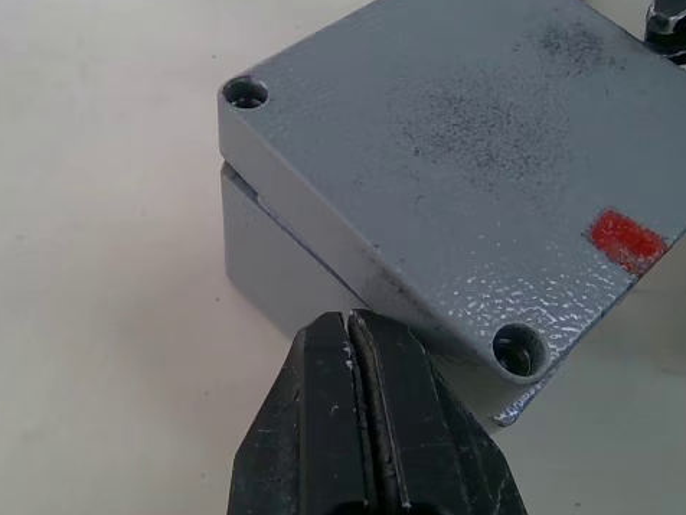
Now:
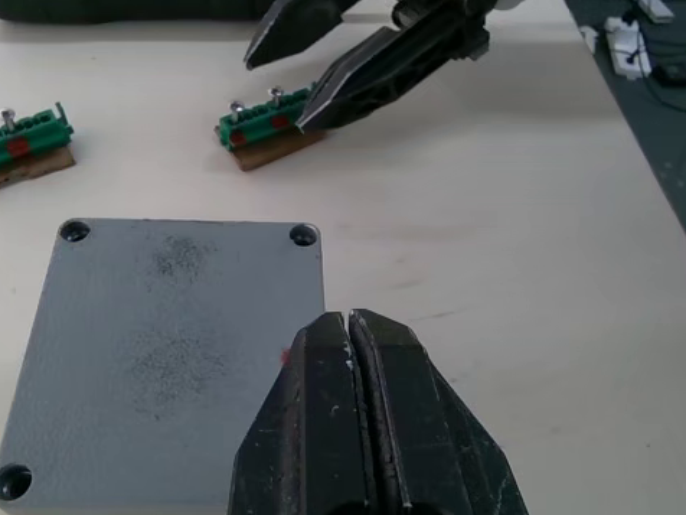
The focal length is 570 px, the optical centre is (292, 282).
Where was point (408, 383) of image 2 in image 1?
on the gripper
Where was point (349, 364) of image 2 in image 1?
on the gripper
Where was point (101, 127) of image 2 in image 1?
out of view
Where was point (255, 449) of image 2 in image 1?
on the gripper
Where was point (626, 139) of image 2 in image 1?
out of view
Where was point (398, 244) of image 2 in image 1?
hidden
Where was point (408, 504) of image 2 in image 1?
on the gripper
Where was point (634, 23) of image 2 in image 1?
out of view
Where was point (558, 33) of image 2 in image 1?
out of view
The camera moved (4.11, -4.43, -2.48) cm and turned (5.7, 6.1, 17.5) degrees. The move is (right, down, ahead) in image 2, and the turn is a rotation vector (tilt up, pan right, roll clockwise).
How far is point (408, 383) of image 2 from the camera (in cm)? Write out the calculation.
Same point in image 1: it moves with the camera, so can't triangulate
Depth ≈ 7.1 cm
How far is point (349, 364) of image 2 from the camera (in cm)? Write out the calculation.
Same point in image 1: it moves with the camera, so can't triangulate
Depth ≈ 7.5 cm
